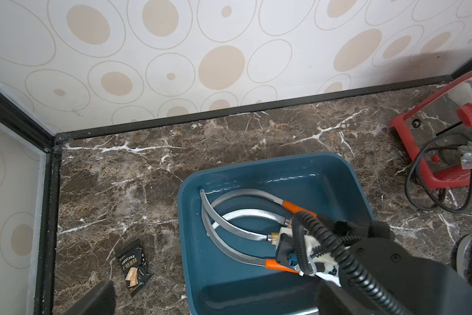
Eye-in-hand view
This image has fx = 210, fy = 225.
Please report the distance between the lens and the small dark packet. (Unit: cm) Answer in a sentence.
I'd say 37.7 cm.

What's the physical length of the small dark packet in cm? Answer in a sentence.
I'd guess 7.5 cm.

